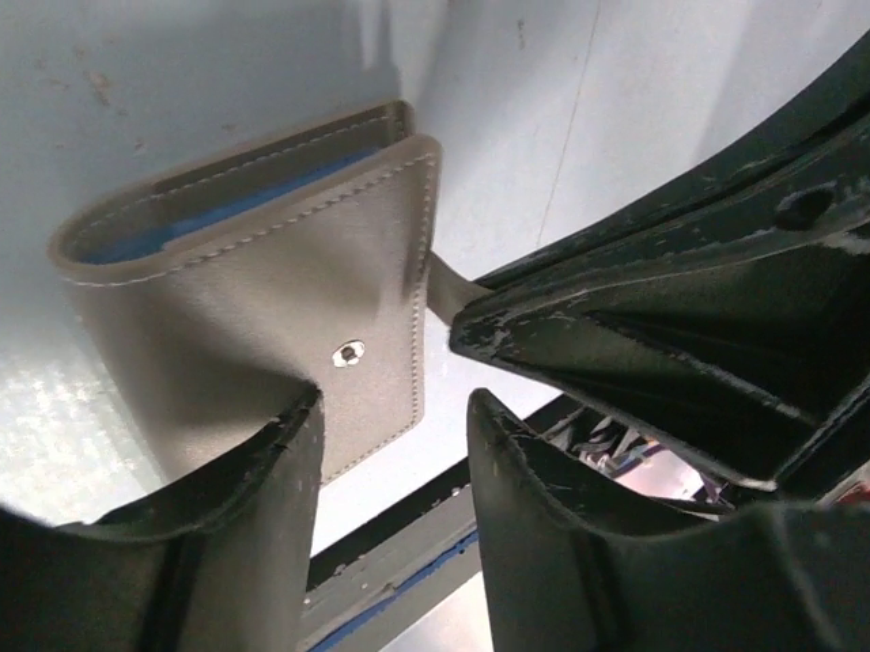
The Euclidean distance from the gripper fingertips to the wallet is 2.3 in.
